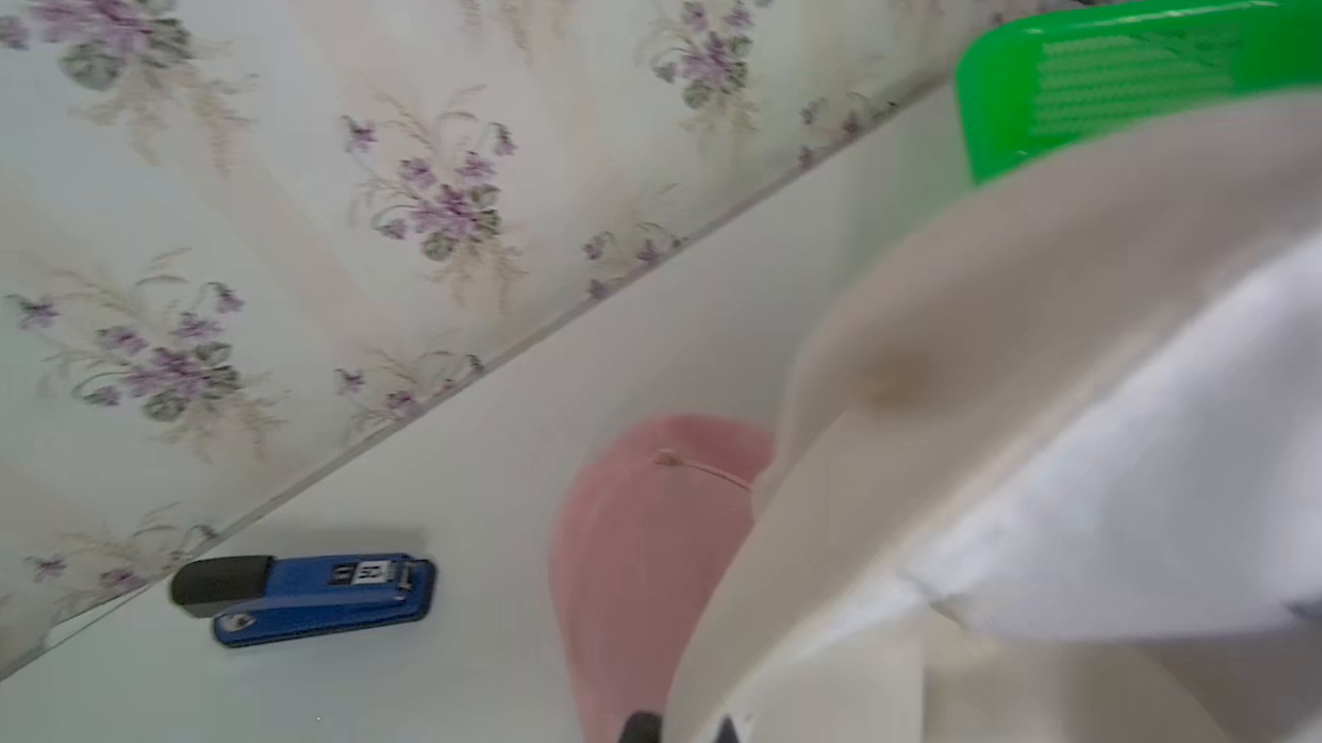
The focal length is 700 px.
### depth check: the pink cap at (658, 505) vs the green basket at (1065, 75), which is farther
green basket

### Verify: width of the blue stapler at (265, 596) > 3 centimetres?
Yes

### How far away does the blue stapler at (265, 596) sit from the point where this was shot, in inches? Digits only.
16.9

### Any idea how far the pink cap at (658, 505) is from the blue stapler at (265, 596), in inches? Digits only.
10.7

